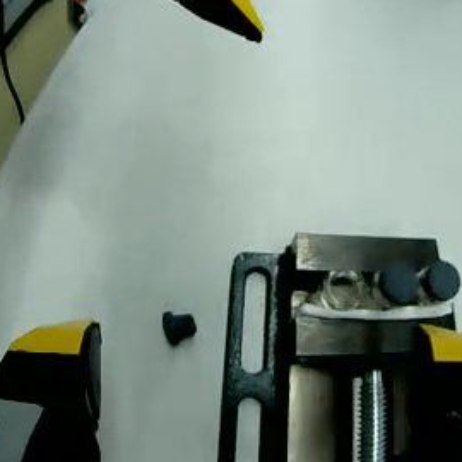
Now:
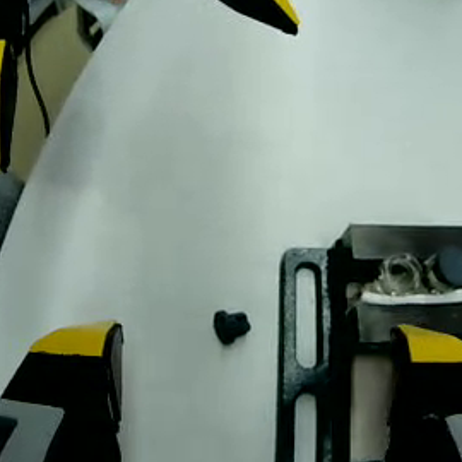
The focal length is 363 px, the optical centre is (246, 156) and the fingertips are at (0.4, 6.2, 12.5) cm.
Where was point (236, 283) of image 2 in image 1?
[189, 285]
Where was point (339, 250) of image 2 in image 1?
[288, 258]
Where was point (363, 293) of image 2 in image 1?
[304, 304]
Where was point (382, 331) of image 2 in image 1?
[322, 344]
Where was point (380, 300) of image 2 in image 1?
[321, 313]
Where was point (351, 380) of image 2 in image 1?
[289, 390]
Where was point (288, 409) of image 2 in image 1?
[231, 413]
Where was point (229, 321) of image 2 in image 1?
[175, 323]
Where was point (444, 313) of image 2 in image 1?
[389, 330]
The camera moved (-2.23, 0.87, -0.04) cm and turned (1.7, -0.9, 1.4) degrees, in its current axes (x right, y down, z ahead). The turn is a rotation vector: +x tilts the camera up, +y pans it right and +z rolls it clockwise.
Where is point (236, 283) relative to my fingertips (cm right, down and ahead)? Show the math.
Match in image 1: (189, 285)
Lens distortion: too large to triangulate
Estimated depth ≈ 19.3 cm
Right of the camera ≈ -0.5 cm
Down from the camera ≈ 7.0 cm
From the fingertips = (right, down, depth) - fingertips = (-0.5, 7.0, 19.3) - (0.4, 6.2, 12.5) = (-0.9, 0.8, 6.8) cm
Is that point where the fingertips would close? no
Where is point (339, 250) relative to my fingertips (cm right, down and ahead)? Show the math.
Match in image 1: (288, 258)
Lens distortion: too large to triangulate
Estimated depth ≈ 18.0 cm
Right of the camera ≈ 4.8 cm
Down from the camera ≈ 4.9 cm
From the fingertips = (right, down, depth) - fingertips = (4.8, 4.9, 18.0) - (0.4, 6.2, 12.5) = (4.4, -1.3, 5.5) cm
Is that point where the fingertips would close? no
